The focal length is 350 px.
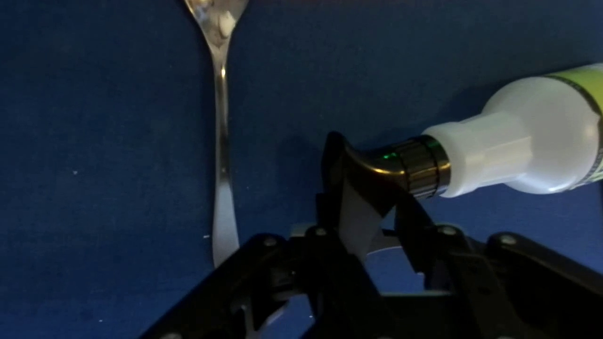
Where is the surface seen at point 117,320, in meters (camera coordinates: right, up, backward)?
(-0.093, -0.074, -0.173)

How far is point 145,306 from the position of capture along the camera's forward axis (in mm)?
175

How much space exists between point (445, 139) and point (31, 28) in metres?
0.182

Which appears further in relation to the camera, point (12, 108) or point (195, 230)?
point (195, 230)

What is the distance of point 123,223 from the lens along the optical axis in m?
0.162

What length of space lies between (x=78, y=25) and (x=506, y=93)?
209 mm

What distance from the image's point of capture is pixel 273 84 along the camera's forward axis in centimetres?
17.1

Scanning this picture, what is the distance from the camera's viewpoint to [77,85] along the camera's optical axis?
0.144m

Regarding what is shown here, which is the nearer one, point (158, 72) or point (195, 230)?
point (158, 72)

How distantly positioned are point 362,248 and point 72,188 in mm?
129

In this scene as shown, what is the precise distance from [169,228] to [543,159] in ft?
0.616

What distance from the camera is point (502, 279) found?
116 millimetres

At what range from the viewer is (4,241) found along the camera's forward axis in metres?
0.148

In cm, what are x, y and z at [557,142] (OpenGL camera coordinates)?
(12.3, 1.4, -16.8)

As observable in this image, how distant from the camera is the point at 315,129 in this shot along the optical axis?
185 mm

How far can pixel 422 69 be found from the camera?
20.0 cm

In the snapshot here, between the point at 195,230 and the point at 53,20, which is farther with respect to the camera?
the point at 195,230

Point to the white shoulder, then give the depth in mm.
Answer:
(546, 136), 170 mm
